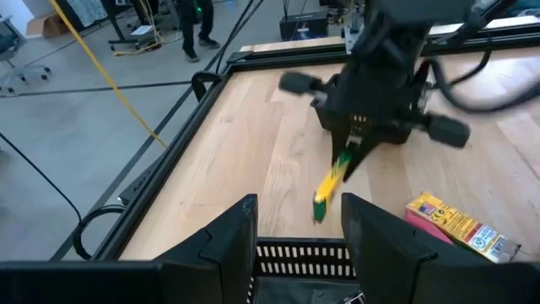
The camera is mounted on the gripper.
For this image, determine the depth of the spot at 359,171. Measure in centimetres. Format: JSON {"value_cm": 37.7}
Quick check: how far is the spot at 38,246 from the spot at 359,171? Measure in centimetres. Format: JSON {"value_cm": 198.2}
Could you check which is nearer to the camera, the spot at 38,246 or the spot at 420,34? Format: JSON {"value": "spot at 420,34"}
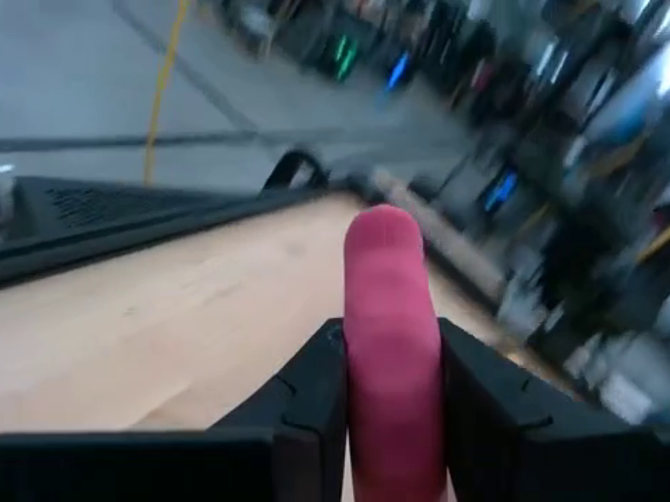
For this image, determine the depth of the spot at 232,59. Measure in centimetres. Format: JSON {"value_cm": 381.2}
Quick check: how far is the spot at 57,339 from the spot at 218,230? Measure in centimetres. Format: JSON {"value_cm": 19.0}
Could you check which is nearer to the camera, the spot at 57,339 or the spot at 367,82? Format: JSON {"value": "spot at 57,339"}
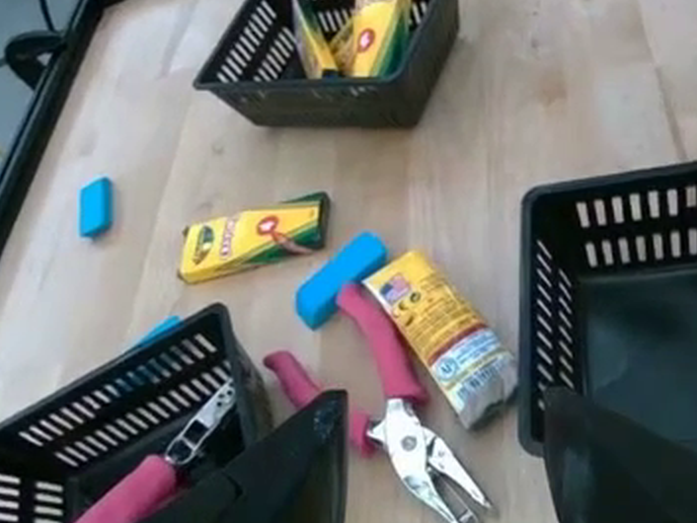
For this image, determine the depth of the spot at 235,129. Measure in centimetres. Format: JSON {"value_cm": 48.0}
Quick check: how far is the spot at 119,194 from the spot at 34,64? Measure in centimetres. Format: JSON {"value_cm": 26.5}
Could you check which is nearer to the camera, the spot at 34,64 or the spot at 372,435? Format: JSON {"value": "spot at 372,435"}
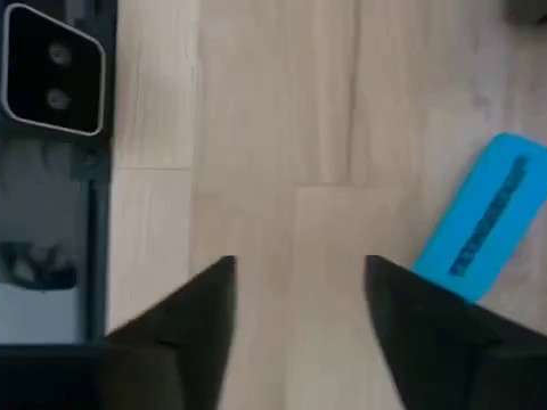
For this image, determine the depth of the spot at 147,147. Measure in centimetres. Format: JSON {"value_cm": 16.8}
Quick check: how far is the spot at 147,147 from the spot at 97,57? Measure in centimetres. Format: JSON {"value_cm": 4.5}
